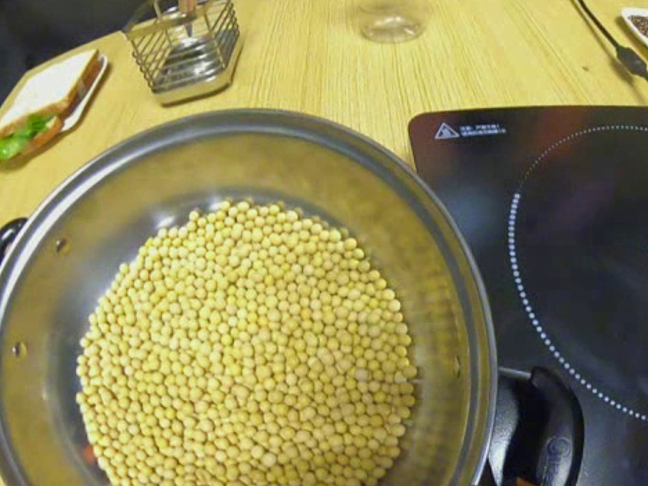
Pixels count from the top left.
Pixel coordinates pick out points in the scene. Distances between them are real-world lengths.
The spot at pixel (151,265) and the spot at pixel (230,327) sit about 66mm from each other.
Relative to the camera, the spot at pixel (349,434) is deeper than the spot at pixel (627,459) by 51mm.
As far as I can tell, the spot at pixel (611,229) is 183mm from the camera.
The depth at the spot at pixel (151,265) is 241mm.
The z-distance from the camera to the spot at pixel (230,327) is 218mm.
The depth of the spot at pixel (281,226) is 236mm.
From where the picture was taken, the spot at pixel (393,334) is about 197mm away.
